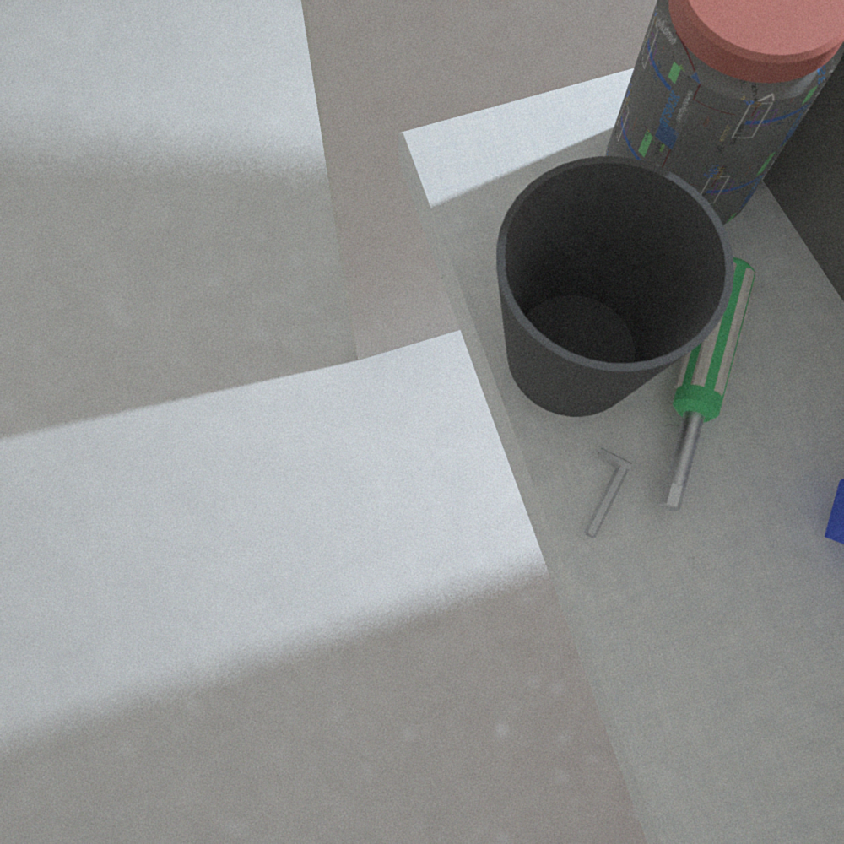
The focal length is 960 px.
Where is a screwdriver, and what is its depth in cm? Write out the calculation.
Pixel: (706, 383)
Edge pixels: (667, 510), (737, 258)
Span in the image = √((737 − 667)² + (510 − 258)²) = 262 px
Actual span ≈ 12.1 cm
Distance from the camera = focal length × actual span / span in the image = 960 × 12.1 / 262 = 44.3 cm
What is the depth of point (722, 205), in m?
0.43
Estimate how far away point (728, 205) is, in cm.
43.3
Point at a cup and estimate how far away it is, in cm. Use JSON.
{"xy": [607, 280], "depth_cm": 42.8}
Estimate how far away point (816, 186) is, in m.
0.43
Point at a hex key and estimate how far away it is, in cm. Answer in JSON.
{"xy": [608, 491], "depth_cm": 41.6}
